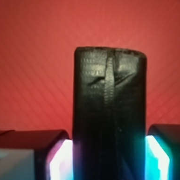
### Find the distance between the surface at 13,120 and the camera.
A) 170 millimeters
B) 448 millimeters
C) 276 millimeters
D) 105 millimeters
A) 170 millimeters

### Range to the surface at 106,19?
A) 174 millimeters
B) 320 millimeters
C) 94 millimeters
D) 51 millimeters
A) 174 millimeters

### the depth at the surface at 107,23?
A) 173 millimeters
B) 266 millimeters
A) 173 millimeters

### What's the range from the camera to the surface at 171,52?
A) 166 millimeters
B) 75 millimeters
A) 166 millimeters

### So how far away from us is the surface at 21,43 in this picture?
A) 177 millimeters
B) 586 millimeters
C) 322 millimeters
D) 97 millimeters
A) 177 millimeters

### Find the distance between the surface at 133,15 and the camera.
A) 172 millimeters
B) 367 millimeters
A) 172 millimeters

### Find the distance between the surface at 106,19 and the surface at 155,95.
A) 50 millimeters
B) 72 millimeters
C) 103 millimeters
C) 103 millimeters

